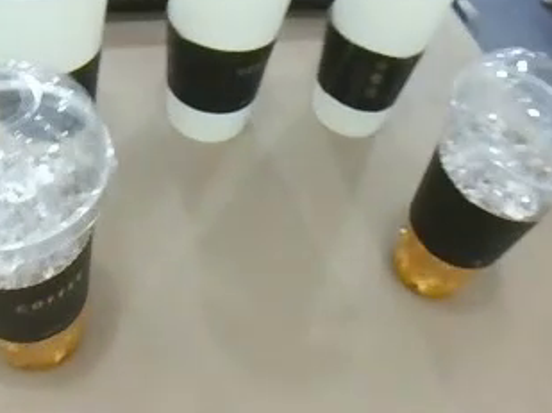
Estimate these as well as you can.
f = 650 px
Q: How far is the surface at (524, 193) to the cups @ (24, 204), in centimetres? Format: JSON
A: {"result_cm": 23.7}
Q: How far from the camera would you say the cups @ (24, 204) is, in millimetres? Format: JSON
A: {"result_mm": 224}
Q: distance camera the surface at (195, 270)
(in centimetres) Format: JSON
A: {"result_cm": 40.1}
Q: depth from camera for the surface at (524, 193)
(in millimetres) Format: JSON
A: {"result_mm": 315}
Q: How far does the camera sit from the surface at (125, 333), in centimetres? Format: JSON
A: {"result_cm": 36.3}
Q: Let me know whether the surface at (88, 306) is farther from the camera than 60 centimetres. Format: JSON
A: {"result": false}
